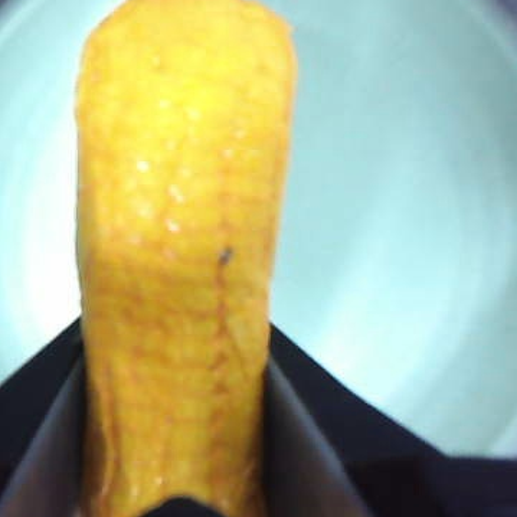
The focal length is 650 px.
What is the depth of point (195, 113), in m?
0.090
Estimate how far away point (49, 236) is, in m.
0.212
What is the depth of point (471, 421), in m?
0.210
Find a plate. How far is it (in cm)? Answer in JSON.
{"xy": [419, 151], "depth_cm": 21.8}
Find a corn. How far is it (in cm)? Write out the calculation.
Position in the image: (185, 251)
Opposite edges: (78, 264), (272, 264)
Apparent size = 272 - 78 = 194 px
Physical size ≈ 2.9 cm
Distance = focal length × physical size / apparent size = 650 × 2.9 / 194 = 9.7 cm
